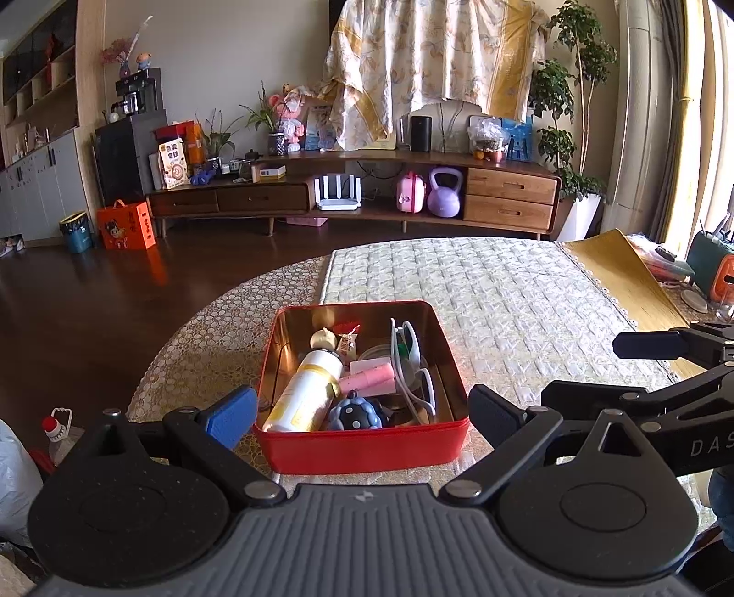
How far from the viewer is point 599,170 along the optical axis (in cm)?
153.8

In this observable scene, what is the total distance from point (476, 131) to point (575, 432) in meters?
1.812

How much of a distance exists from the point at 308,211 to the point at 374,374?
165.2cm

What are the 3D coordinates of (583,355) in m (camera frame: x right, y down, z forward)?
(0.301, 0.067, 0.398)

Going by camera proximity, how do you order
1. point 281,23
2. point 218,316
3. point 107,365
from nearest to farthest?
point 218,316 → point 107,365 → point 281,23

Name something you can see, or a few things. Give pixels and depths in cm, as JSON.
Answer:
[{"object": "white bottle", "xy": [305, 390], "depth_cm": 30.0}, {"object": "red tin", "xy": [362, 441], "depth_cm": 25.4}, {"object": "pink tube", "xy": [369, 379], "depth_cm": 31.5}, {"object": "sunglasses", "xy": [413, 367], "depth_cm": 33.2}, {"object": "table", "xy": [527, 294], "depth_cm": 53.0}, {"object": "blue spotted toy", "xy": [358, 413], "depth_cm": 27.3}]

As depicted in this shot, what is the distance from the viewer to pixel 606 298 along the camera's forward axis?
517 mm

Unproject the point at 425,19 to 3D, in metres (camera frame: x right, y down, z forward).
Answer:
(0.329, -1.523, 1.333)

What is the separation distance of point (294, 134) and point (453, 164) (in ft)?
3.083

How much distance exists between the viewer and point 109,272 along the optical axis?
5.572ft

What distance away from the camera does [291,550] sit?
4.3cm

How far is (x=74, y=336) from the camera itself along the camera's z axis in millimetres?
1201

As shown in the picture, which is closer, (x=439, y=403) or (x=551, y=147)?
(x=439, y=403)

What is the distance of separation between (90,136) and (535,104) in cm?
297.5

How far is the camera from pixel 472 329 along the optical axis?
0.454 m

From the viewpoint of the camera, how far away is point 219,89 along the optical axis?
1748 millimetres

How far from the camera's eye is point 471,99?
1.497 m

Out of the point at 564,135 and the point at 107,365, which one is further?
the point at 564,135
